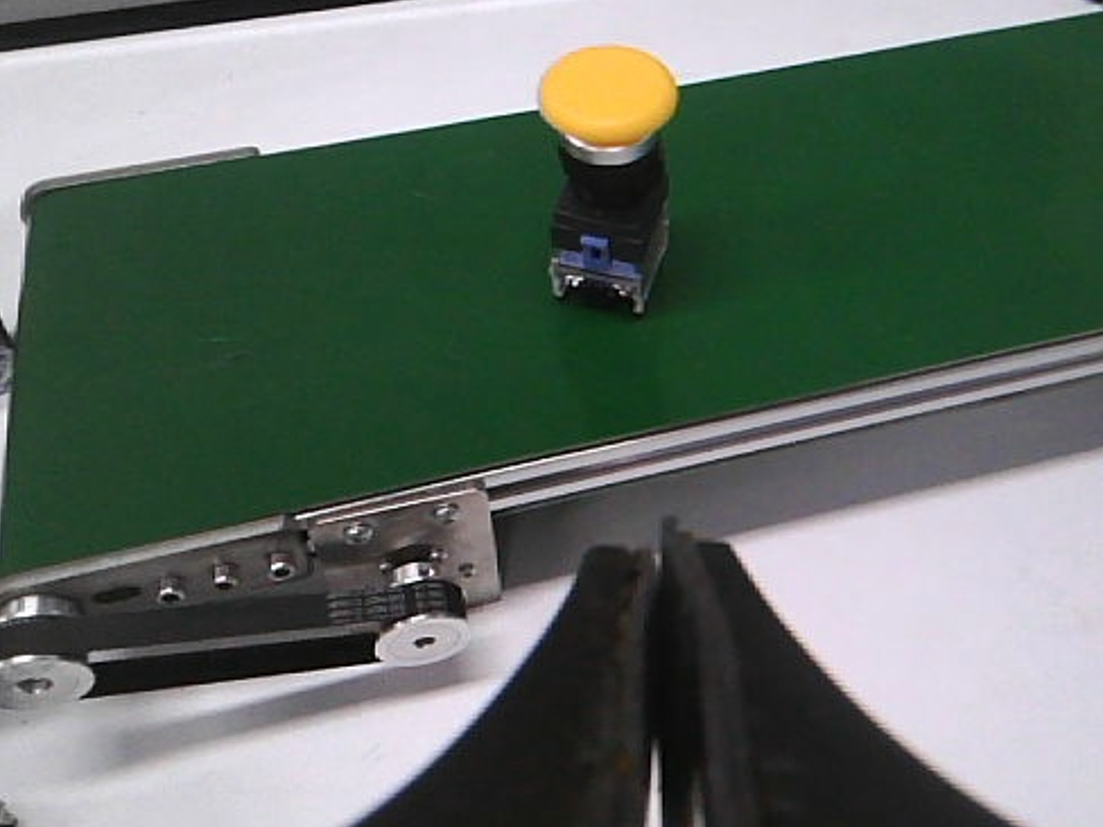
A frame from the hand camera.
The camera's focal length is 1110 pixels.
Input: Hey, how wide's the yellow button located at (609, 96)? (Unit: mm) Answer in JSON.
Output: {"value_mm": 35}
Input: Distance from camera: which is greater, the yellow button located at (609, 96) or the green conveyor belt located at (285, 333)? Answer in JSON.
Output: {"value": "green conveyor belt"}
